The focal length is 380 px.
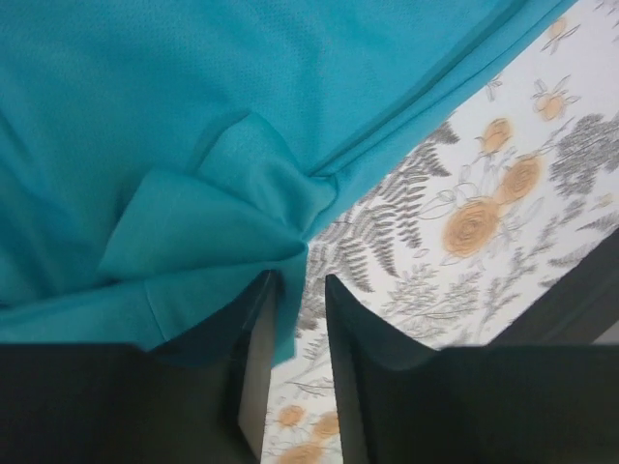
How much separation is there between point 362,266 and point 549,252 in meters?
0.155

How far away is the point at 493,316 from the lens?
0.939 ft

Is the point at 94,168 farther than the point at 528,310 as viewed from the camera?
No

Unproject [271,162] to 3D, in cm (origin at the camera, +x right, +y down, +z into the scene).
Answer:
(-1.2, -2.9, 15.4)

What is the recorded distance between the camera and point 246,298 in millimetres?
112

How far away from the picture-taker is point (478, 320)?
0.282 meters

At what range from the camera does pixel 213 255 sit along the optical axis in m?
0.154

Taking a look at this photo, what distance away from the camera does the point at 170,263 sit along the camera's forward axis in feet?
0.499

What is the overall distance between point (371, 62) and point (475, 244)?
13.8 cm

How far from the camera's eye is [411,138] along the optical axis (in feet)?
0.607

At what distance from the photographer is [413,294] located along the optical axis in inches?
9.62

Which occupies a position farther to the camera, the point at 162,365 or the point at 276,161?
the point at 276,161

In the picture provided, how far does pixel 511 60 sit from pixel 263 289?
170 mm

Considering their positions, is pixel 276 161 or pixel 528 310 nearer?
pixel 276 161

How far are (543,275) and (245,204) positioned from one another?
245 mm

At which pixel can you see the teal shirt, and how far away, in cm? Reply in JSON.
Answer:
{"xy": [193, 126], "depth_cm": 14.8}

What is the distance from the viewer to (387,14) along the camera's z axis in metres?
0.156

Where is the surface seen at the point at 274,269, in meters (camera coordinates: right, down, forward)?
(-0.011, 0.014, 0.155)
